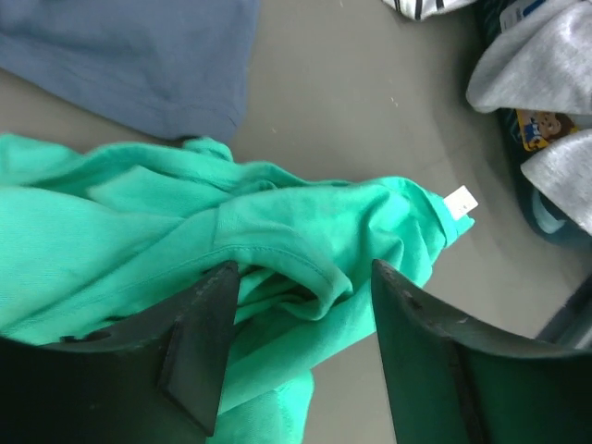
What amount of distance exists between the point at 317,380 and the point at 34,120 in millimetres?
215

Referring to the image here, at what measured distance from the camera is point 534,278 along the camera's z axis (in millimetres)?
330

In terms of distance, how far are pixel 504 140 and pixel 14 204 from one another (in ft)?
1.21

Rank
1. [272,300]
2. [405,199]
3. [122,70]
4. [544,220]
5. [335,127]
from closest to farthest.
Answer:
1. [272,300]
2. [122,70]
3. [405,199]
4. [335,127]
5. [544,220]

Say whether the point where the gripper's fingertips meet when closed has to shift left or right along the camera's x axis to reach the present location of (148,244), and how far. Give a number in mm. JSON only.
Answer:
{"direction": "left", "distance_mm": 58}

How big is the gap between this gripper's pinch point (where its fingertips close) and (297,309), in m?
0.03

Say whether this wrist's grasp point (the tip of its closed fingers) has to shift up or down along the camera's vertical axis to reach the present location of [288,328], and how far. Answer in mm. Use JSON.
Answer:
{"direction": "down", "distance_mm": 30}

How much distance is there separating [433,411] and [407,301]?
1.17 inches

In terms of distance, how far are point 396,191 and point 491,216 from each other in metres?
0.15

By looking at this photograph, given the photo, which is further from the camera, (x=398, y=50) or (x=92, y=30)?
(x=398, y=50)

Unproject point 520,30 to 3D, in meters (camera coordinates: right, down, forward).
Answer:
(0.163, -0.142, 0.265)

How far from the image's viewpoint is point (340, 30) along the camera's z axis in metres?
0.27

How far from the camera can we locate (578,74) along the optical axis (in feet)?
0.76

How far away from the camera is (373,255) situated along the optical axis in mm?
194

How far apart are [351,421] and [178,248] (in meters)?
0.17

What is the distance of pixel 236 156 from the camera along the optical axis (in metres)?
0.22

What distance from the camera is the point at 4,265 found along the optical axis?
117 mm

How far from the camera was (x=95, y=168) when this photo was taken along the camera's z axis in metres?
0.15

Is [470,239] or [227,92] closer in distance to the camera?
[227,92]

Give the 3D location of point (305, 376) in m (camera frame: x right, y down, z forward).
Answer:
(0.003, 0.079, 0.184)

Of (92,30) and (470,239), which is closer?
(92,30)

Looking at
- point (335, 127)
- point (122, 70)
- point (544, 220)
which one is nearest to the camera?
point (122, 70)

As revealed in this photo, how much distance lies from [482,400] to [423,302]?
4.1 cm

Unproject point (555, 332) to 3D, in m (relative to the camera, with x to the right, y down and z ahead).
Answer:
(0.238, 0.102, 0.333)

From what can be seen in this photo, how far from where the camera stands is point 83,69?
181 millimetres

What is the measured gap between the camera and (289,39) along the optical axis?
25.3 cm

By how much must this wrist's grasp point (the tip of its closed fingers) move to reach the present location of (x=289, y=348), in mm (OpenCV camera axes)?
(-6, 35, 6)
